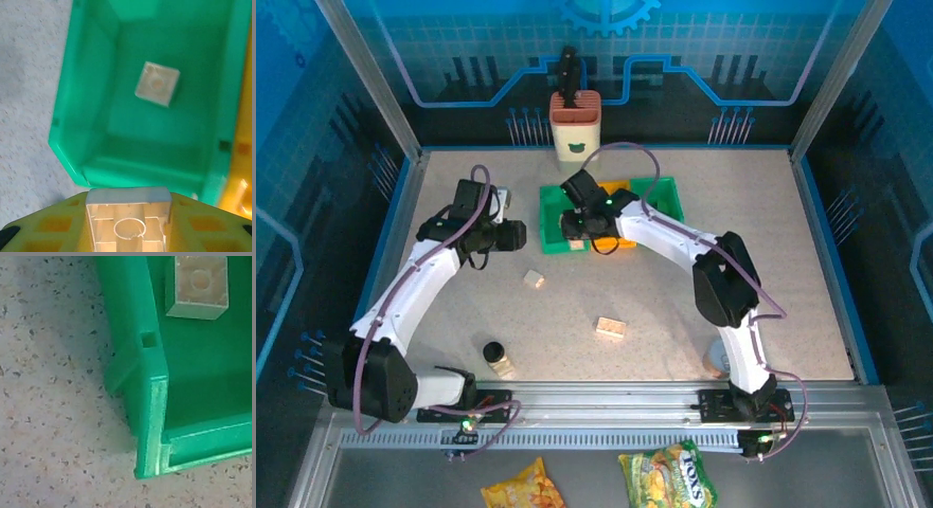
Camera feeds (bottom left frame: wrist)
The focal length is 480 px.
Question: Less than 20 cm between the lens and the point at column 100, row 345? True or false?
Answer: false

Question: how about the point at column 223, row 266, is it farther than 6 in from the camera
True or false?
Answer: true

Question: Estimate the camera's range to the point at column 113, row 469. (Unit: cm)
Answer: roughly 26.6 cm

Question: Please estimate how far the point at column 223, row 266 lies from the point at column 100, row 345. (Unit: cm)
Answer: roughly 8.3 cm

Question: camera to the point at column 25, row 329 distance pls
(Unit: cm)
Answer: roughly 27.6 cm

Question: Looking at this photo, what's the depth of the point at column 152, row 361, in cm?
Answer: roughly 20.3 cm

